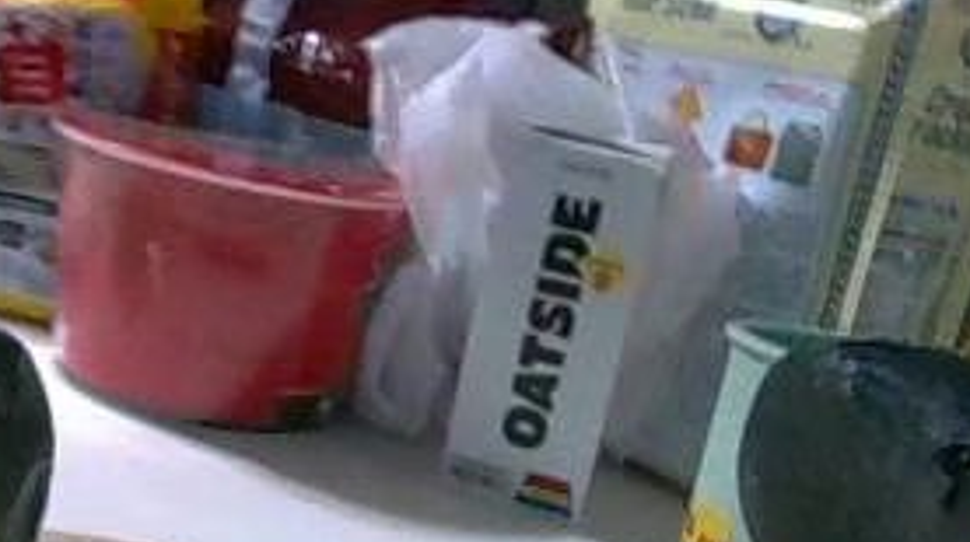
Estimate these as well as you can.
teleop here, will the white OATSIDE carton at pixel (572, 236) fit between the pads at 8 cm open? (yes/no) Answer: Yes.
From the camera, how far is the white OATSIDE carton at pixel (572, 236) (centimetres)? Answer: 42.5 cm.
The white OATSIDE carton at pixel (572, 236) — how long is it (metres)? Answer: 0.117 m.
